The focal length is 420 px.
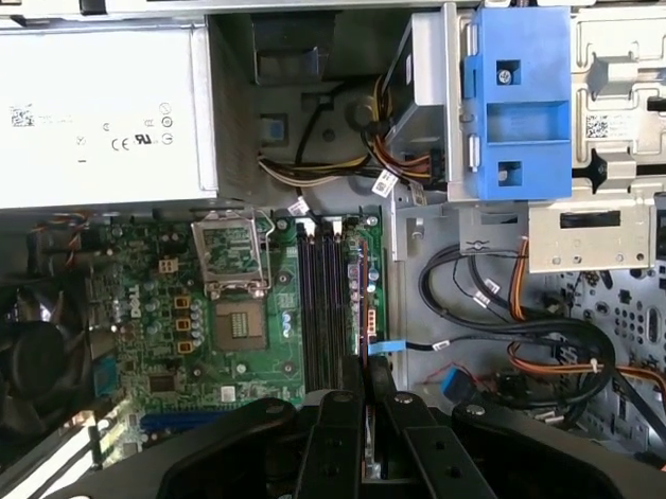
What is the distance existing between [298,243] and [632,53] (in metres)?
0.23

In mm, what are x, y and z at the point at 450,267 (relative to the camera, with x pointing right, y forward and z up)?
(99, 353, -15)

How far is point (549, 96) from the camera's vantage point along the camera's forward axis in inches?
7.08

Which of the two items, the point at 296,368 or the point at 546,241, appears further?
the point at 296,368

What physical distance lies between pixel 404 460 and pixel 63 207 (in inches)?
7.56

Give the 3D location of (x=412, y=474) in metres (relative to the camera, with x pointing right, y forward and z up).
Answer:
(0.017, 0.088, -0.048)

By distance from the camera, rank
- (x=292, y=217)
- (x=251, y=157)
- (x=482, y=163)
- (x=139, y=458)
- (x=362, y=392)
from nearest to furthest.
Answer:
(x=139, y=458) < (x=362, y=392) < (x=482, y=163) < (x=251, y=157) < (x=292, y=217)

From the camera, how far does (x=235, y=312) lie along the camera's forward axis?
33.7 cm

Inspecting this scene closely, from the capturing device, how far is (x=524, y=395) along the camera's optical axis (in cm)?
32.6

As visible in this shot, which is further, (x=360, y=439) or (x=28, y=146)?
(x=28, y=146)

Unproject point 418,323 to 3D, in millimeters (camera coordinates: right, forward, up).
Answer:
(73, 356, -63)

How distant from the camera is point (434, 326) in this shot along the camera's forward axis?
35.6 cm

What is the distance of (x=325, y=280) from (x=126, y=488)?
0.26m

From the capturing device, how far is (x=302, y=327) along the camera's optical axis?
13.21 inches

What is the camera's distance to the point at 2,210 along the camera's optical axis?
0.637 feet

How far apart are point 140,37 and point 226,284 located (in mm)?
189

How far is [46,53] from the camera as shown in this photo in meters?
0.19

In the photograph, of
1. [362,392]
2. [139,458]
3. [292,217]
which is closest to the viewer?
[139,458]

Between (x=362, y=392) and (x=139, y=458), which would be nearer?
(x=139, y=458)

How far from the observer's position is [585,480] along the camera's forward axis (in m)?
0.08

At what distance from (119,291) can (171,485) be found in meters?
0.29

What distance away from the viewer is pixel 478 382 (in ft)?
1.16

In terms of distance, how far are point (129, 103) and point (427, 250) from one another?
246 mm
